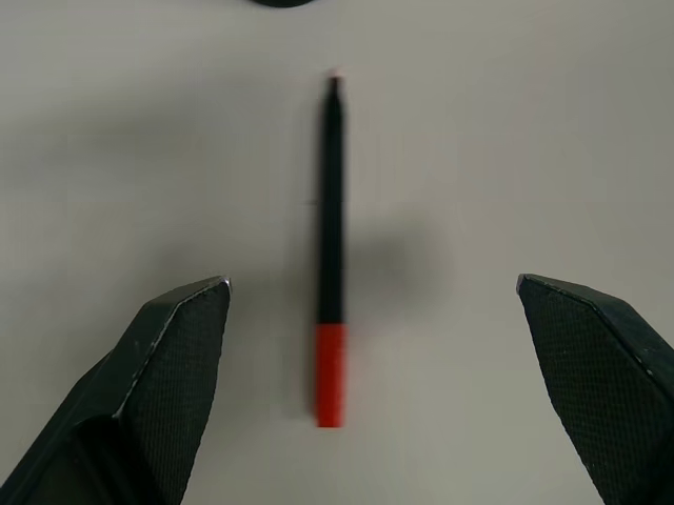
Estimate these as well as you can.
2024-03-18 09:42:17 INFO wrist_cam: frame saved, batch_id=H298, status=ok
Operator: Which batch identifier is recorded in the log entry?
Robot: The recorded batch identifier is H298.
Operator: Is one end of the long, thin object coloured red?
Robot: Yes, it is.
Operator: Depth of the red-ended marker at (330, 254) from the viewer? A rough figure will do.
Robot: approximately 0.15 metres
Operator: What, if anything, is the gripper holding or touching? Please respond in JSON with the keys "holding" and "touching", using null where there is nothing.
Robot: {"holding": null, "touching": null}
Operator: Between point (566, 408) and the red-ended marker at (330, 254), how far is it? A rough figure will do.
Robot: approximately 0.09 metres
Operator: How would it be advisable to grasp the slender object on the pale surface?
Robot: Gently, around its middle.
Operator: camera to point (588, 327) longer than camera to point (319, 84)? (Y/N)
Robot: N
